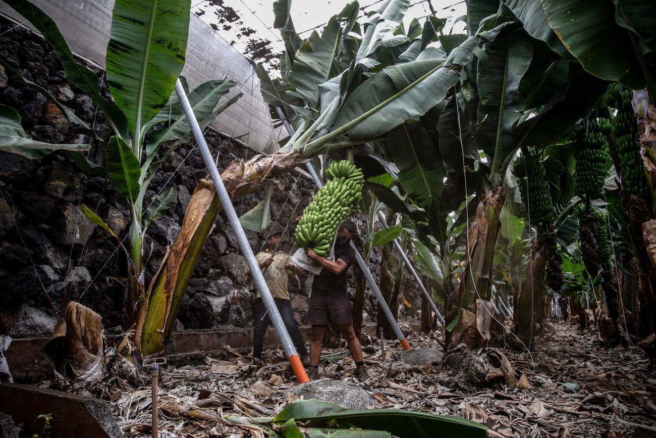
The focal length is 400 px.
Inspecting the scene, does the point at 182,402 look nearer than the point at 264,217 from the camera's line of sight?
Yes

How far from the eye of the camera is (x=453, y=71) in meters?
2.71

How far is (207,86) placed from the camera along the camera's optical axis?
3.29 meters

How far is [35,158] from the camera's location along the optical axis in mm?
2537

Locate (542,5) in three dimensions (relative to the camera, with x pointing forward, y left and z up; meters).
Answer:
(2.03, -1.08, 1.07)

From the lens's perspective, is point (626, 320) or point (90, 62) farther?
point (626, 320)

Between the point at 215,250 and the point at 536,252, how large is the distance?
294 cm

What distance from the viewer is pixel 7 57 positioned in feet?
8.74

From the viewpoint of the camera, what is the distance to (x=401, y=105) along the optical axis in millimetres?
2738

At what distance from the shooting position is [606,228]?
4547mm

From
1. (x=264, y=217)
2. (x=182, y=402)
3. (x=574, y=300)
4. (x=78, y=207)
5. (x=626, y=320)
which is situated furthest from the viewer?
(x=574, y=300)

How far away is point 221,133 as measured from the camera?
4.23m

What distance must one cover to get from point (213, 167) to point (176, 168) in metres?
1.37

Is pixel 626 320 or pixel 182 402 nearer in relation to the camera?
pixel 182 402

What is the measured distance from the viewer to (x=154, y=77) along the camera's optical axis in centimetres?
237

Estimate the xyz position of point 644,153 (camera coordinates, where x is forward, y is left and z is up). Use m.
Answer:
(1.98, -1.55, 0.32)

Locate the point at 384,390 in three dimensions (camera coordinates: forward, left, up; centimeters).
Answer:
(246, -34, -105)

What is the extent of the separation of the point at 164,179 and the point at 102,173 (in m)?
1.03

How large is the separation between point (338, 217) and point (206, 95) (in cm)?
160

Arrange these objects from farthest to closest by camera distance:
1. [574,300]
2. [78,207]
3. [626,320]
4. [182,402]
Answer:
[574,300] > [626,320] > [78,207] > [182,402]

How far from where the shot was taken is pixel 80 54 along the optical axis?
10.0 ft

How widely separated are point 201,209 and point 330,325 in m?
1.94

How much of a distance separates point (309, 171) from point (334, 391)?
2.15 meters
